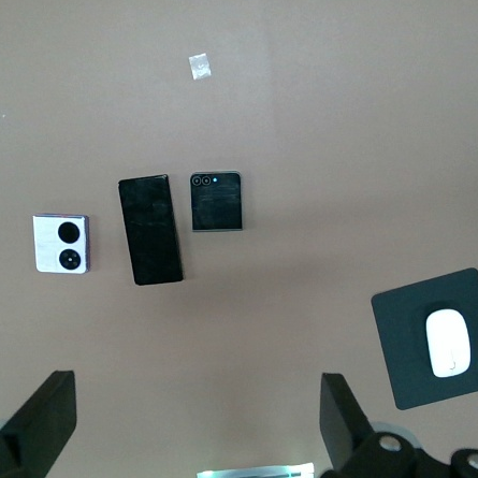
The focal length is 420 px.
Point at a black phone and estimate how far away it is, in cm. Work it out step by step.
Location: (144, 196)
Endpoints: (142, 177), (160, 282)
Span in pixels = √((160 − 142)² + (282 − 177)²) = 107 px
True span ≈ 15.5 cm
Distance = focal length × true span / span in pixels = 420 × 15.5 / 107 = 60.8 cm
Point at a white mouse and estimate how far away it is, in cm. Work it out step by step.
Location: (445, 324)
Endpoints: (429, 345), (468, 339)
Span in pixels = √((468 − 429)² + (345 − 339)²) = 39 px
True span ≈ 5.8 cm
Distance = focal length × true span / span in pixels = 420 × 5.8 / 39 = 62.5 cm
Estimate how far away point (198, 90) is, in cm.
56.3
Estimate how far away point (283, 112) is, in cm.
56.6
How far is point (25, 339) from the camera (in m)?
0.646
